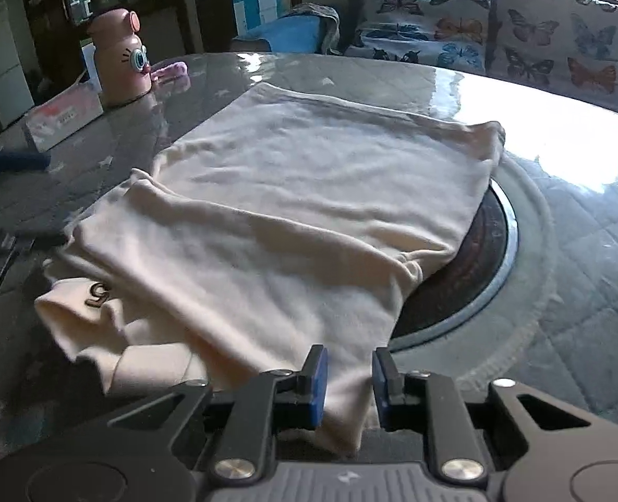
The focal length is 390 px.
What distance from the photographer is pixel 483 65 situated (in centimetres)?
136.0

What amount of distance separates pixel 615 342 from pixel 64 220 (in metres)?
0.437

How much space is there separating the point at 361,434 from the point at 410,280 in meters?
0.091

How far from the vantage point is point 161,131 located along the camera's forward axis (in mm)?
422

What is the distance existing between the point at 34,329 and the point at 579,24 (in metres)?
1.820

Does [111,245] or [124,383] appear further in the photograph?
[111,245]

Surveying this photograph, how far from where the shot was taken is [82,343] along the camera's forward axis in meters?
0.194

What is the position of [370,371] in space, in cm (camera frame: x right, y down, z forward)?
(2.5, 5.0, 15.4)

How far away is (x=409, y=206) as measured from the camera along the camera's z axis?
0.872 feet

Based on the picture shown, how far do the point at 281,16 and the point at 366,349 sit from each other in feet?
5.815

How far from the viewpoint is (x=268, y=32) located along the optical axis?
54.42 inches

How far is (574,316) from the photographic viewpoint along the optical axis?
0.181m

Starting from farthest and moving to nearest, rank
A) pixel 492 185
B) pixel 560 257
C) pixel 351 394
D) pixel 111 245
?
1. pixel 492 185
2. pixel 111 245
3. pixel 560 257
4. pixel 351 394

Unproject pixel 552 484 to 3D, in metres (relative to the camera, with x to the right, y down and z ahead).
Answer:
(0.037, 0.036, 0.043)

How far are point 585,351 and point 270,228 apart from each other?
19.8 cm

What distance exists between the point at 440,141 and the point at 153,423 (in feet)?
1.073

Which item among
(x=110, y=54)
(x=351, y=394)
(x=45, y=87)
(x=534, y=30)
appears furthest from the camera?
(x=45, y=87)

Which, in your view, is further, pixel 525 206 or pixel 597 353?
pixel 525 206

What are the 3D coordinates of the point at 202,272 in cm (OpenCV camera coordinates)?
(-6.5, 1.3, 23.0)

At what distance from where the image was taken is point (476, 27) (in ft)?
4.434

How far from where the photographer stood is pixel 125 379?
16.1 cm

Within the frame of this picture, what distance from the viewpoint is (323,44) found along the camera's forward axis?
157.7 cm

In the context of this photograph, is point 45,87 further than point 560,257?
Yes
